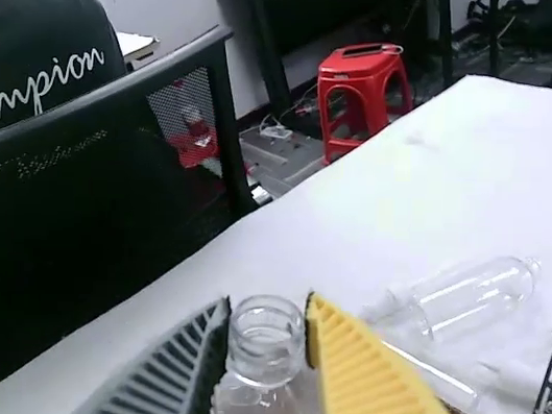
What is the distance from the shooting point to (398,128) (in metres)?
0.632

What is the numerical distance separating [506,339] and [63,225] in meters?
0.470

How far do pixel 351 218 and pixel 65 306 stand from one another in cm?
37.0

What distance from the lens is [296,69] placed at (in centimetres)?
234.0

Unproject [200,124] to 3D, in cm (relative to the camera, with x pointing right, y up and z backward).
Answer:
(-9.4, 10.3, -58.9)

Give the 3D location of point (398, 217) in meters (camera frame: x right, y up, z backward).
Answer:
(0.127, -0.011, -0.491)

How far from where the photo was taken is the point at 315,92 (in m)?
2.426

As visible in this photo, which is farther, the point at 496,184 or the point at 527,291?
the point at 496,184

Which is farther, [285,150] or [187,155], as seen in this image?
[285,150]

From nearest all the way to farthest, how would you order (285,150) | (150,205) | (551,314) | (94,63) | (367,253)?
(551,314)
(367,253)
(150,205)
(94,63)
(285,150)

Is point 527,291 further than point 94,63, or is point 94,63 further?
point 94,63

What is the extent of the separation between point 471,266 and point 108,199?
0.407 metres

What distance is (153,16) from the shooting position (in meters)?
2.040

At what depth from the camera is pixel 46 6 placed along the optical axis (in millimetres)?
743

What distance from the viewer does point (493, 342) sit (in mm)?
347

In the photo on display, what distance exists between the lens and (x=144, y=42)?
1.600m

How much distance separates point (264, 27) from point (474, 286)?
1925 millimetres

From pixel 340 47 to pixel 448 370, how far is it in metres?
2.270

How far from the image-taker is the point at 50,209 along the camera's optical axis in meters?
0.529

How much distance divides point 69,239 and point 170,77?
0.745 feet

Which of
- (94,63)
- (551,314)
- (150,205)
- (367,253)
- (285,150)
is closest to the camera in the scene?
(551,314)

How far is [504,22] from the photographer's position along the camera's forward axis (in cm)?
228.2

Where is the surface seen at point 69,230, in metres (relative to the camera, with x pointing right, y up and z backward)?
(-0.244, -0.028, -0.556)
